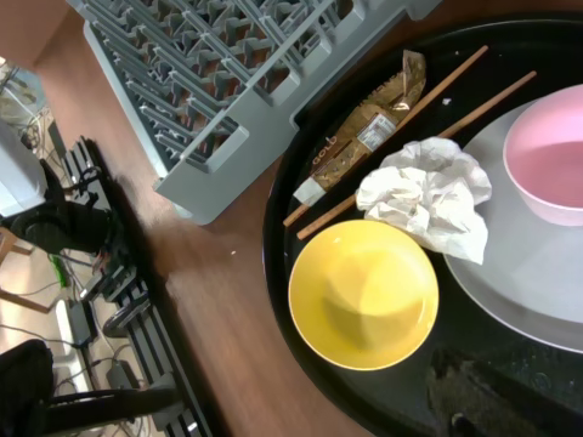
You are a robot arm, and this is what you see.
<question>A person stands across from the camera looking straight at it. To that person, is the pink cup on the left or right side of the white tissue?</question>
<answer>left</answer>
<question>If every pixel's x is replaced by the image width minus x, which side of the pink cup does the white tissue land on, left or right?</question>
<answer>right</answer>
